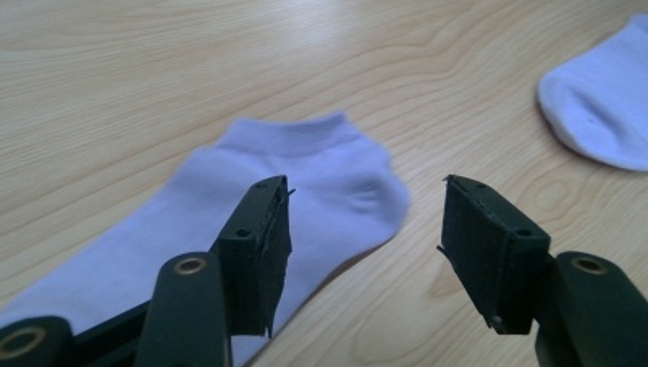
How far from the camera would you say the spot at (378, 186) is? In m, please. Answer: 0.160 meters
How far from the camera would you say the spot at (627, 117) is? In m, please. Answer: 0.206 meters
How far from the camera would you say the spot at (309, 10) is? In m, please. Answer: 0.233 meters
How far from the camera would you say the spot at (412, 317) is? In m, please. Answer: 0.146 meters
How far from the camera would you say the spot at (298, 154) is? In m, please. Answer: 0.171 meters
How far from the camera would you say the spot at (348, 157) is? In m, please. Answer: 0.167 meters
